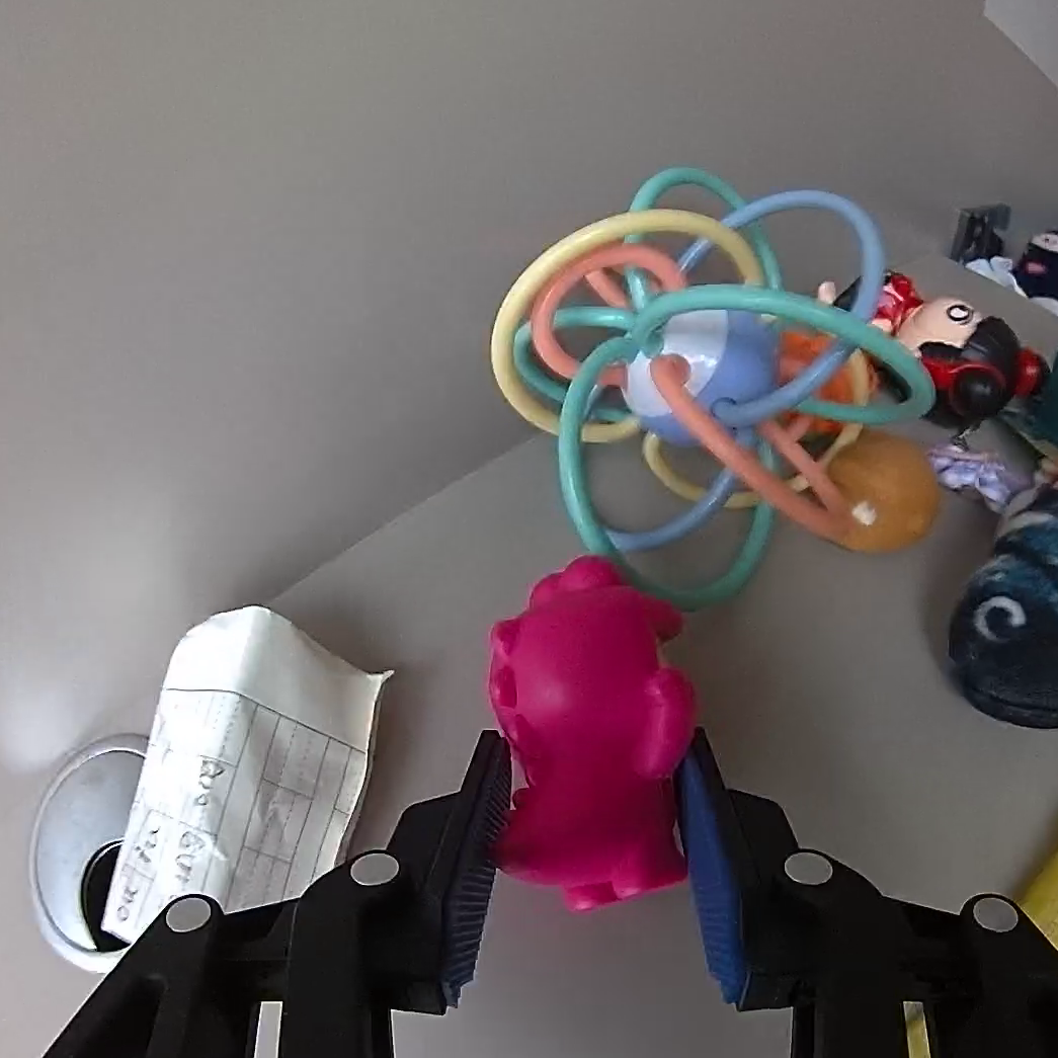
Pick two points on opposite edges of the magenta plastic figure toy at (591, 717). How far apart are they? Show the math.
Real size ~ 6.9 cm
Edge pixels: (585, 557), (600, 905)
Size in the image = sqrt((600 - 585)**2 + (905 - 557)**2) = 348 px
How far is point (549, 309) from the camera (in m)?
0.122
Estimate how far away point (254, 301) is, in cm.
11.0
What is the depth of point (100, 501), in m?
0.107
